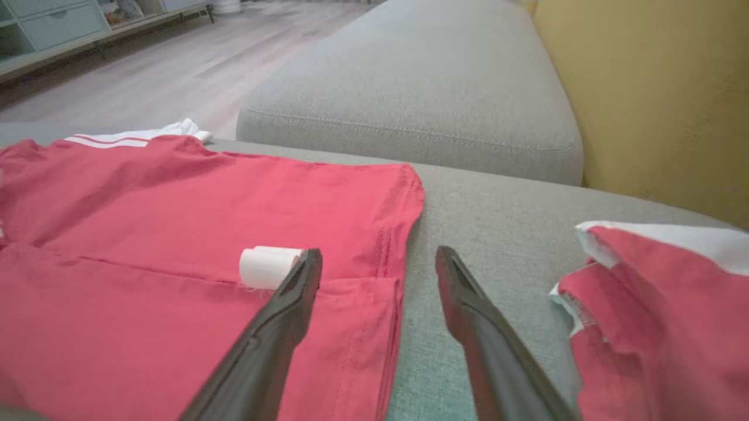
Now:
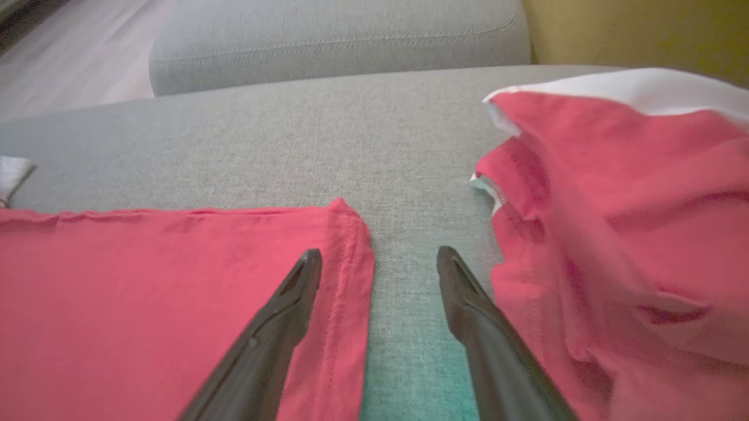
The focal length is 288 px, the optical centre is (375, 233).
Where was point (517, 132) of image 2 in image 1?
[609, 263]
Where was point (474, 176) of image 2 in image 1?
[555, 291]
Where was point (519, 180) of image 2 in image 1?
[610, 309]
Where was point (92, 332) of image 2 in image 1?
[156, 361]
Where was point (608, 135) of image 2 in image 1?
[696, 286]
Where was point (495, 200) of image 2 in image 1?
[575, 320]
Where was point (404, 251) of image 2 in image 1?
hidden
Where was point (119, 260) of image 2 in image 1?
[199, 292]
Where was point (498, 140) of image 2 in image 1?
[573, 259]
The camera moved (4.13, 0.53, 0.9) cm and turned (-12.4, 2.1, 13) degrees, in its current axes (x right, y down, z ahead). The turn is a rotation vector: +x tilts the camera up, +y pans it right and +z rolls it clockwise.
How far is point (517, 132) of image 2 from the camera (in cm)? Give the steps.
Same point in image 1: (609, 263)
Lens distortion: small
With the camera's turn undone = (609, 263) rotated by (12.4, -2.1, -13) degrees = (590, 149)
Disparity in x = 590 − 517 = 73 px
Pixels from centre = 590 − 375 = 215 px
Depth = (focal length × move right − pixels from centre × move ahead) ÷ disparity = (288 × 4.13 − 215 × 0.9) ÷ 73 = (1189.44 − 193.5) ÷ 73 = 995.94 ÷ 73 = 13.6 cm
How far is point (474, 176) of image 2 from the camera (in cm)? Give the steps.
Same point in image 1: (555, 291)
Lens distortion: small
With the camera's turn undone = (555, 291) rotated by (12.4, -2.1, -13) degrees = (541, 188)
Disparity in x = 541 − 474 = 67 px
Pixels from centre = 541 − 375 = 166 px
Depth = (focal length × move right − pixels from centre × move ahead) ÷ disparity = (288 × 4.13 − 166 × 0.9) ÷ 67 = (1189.44 − 149.4) ÷ 67 = 1040.04 ÷ 67 = 15.5 cm
